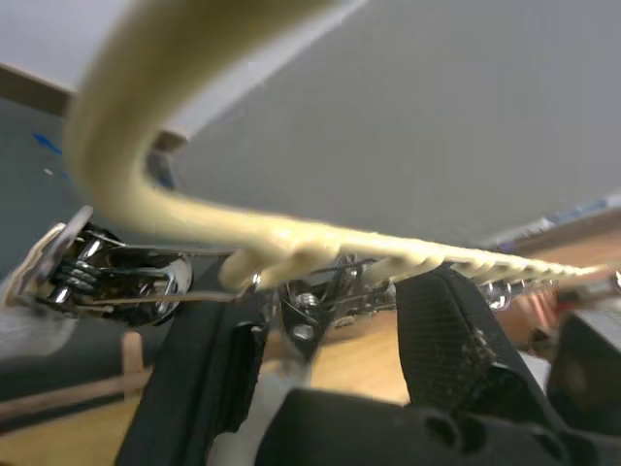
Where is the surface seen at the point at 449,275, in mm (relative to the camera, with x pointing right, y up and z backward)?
(30, -9, -82)

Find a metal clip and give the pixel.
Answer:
[106, 277]

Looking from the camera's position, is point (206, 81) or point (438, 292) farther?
point (438, 292)

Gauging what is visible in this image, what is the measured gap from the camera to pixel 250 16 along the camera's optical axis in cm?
5.7

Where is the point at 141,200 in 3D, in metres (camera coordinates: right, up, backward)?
(-0.025, 0.005, -0.056)

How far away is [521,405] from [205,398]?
0.169 feet

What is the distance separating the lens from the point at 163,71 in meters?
0.05

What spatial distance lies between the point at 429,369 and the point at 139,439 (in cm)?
5.1

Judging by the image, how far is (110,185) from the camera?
0.168 ft

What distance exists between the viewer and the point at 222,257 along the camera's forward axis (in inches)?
2.78

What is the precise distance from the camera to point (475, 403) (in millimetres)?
64

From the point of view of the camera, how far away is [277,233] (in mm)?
63

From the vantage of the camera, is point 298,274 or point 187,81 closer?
point 187,81

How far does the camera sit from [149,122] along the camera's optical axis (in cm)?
5.1

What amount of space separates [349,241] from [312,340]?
30 millimetres

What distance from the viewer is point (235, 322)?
0.07m

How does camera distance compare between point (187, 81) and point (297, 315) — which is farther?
point (297, 315)
